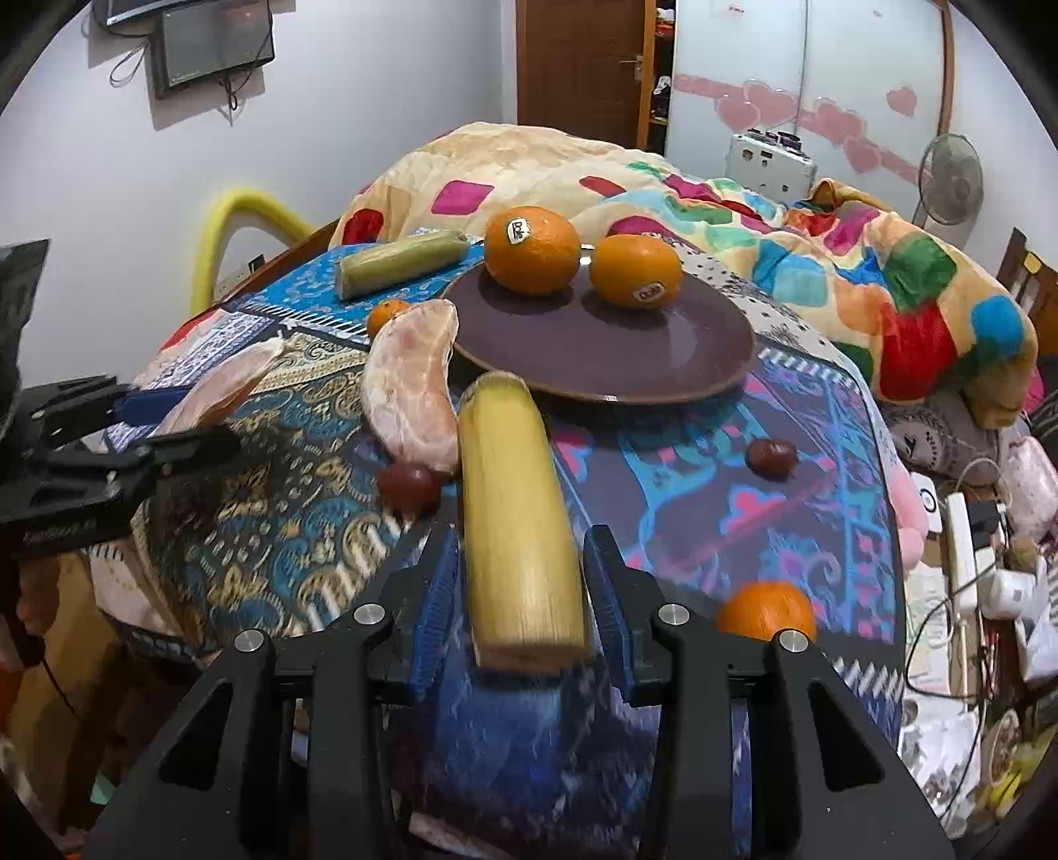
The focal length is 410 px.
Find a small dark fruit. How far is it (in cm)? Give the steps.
Position in the image: (409, 488)
Edge pixels: (403, 513), (412, 463)
Span in pixels = √((412 − 403)² + (513 − 463)²) = 51 px
Real span ≈ 2.0 cm
Distance from the camera = focal length × real span / span in pixels = 410 × 2.0 / 51 = 16.1 cm
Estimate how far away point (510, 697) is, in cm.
11.1
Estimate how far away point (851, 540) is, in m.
0.14
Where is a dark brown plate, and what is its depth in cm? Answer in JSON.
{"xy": [570, 344], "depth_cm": 23.6}
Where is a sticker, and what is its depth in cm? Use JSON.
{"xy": [516, 228], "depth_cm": 23.3}
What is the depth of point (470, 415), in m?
0.16
